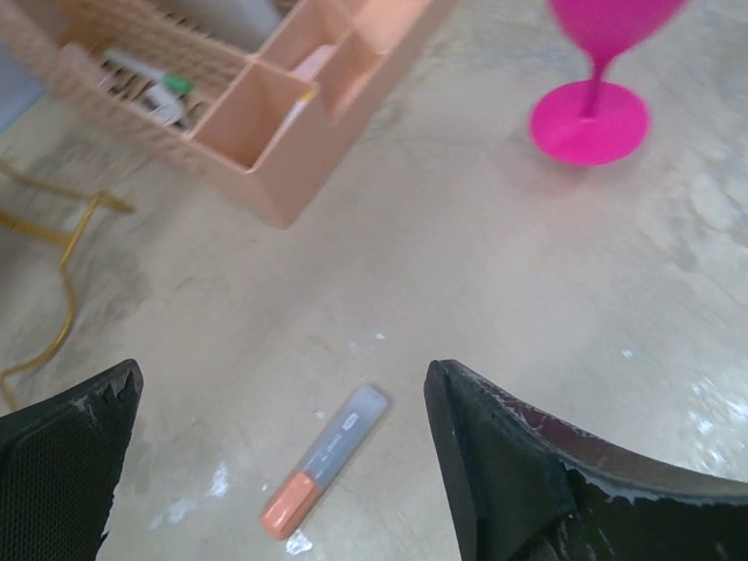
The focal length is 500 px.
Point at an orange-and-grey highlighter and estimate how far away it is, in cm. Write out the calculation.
Pixel: (326, 459)
Endpoints: (269, 533), (378, 389)
Span in the image = sqrt((378 - 269)^2 + (533 - 389)^2) = 181 px
Real span ≈ 11.9 cm
Distance = focal length * real span / span in the image = 500 * 11.9 / 181 = 32.9 cm
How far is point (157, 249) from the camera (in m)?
0.45
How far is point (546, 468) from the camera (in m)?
0.08
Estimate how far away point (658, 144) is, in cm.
37.7
